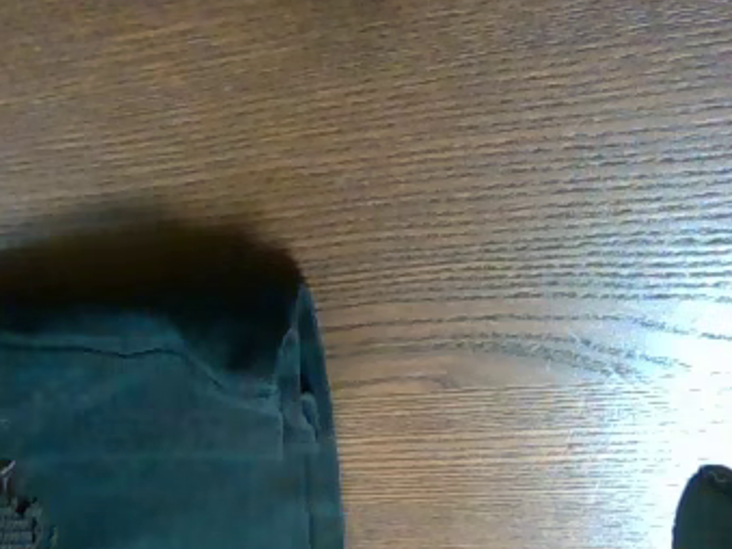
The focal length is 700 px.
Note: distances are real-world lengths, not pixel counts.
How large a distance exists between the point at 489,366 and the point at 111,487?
12.7cm

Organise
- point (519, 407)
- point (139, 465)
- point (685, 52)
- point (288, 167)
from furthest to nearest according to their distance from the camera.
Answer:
1. point (139, 465)
2. point (519, 407)
3. point (288, 167)
4. point (685, 52)

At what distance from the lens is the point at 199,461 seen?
0.707 feet

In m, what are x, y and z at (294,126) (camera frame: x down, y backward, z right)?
(-0.036, -0.167, -0.017)

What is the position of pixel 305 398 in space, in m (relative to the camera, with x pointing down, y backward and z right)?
(0.035, -0.200, -0.017)

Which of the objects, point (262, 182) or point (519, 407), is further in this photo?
point (519, 407)

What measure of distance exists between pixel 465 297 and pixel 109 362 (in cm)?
10.2

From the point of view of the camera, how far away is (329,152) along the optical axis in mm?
169

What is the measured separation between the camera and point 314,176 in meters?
0.172

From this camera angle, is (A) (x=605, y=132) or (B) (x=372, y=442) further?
(B) (x=372, y=442)

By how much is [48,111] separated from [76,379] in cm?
7.8

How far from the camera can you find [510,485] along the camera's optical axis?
21.0 centimetres

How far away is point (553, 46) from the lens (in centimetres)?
15.1

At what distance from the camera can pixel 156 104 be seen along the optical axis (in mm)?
169

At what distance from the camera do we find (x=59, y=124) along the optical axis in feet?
0.572

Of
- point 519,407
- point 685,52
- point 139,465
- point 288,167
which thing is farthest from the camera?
point 139,465

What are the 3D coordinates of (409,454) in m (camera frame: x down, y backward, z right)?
(0.053, -0.210, 0.013)

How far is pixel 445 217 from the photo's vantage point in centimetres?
17.3

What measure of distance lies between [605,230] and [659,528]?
0.325 feet

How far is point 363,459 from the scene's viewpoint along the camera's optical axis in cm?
21.2

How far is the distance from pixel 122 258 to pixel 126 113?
0.041 metres

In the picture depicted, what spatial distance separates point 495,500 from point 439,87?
125mm

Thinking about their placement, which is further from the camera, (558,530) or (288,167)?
(558,530)
